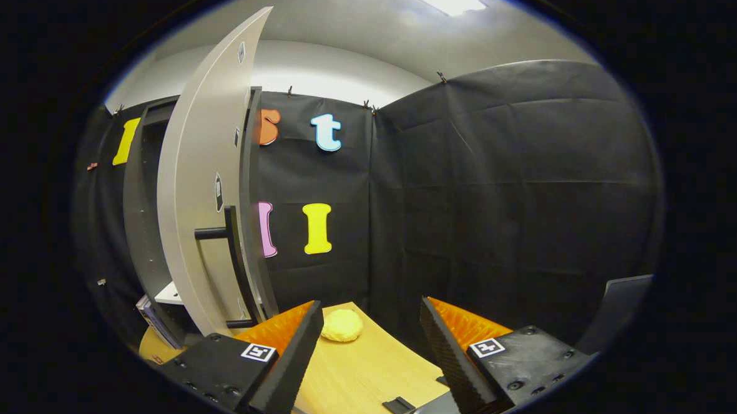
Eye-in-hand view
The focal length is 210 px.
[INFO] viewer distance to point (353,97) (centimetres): 124.6
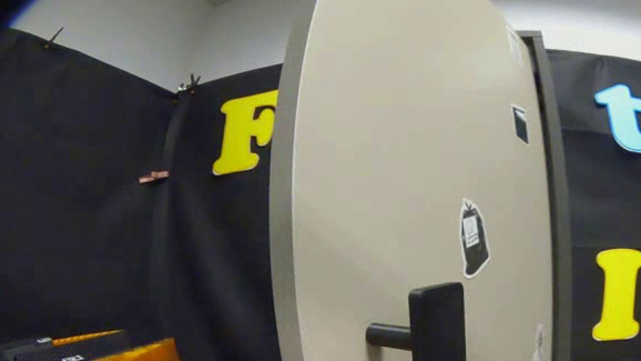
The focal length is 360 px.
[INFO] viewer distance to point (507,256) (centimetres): 24.5
